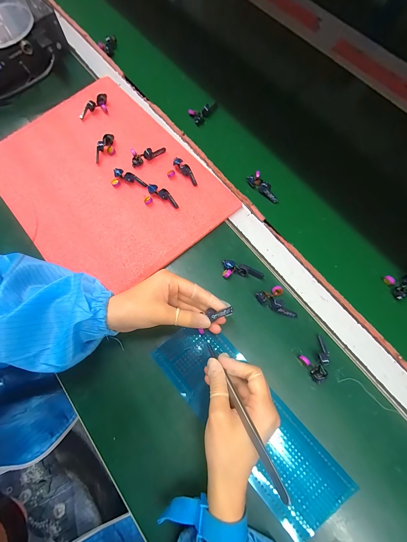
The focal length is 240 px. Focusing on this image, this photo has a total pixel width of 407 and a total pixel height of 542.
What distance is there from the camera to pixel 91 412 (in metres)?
0.259

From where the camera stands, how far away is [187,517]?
0.207 meters

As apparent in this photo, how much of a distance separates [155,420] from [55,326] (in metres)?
0.158

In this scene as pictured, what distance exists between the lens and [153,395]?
0.273 metres

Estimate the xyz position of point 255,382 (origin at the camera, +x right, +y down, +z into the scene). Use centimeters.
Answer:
(4.9, 11.1, 23.2)

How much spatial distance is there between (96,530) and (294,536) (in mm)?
202

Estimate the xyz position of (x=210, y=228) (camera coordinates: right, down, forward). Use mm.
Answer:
(7, -57, 338)

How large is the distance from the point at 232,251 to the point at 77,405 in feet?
0.896

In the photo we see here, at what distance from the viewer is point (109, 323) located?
0.241 m

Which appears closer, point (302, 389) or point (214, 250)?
point (302, 389)

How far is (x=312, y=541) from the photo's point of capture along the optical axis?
9.07 inches

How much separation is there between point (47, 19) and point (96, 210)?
36.0 centimetres

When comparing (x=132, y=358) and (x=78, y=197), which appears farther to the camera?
(x=78, y=197)

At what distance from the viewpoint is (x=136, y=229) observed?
333 millimetres

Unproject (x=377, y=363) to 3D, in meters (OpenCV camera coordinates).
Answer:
(0.201, 0.111, 0.290)

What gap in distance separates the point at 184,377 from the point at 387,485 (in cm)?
23.5

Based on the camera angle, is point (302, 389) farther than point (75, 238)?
No

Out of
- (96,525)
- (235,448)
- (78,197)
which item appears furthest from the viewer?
(78,197)

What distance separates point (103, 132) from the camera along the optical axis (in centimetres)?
37.7

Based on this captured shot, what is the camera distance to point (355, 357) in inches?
11.56

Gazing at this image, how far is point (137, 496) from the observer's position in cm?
24.5

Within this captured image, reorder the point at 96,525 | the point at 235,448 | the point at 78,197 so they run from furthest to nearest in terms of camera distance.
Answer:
1. the point at 78,197
2. the point at 96,525
3. the point at 235,448

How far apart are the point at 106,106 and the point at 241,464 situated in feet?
1.703
